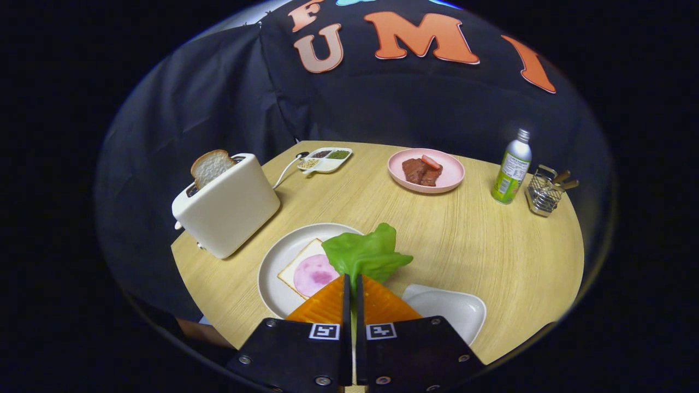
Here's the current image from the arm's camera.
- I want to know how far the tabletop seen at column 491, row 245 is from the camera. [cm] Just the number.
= 24.2
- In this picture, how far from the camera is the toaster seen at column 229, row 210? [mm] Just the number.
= 280
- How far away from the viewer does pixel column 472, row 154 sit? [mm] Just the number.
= 510
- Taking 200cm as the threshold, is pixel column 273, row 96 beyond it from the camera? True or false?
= False.
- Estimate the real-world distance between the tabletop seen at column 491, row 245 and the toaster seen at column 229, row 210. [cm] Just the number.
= 48.6
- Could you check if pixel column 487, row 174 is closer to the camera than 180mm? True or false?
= False.
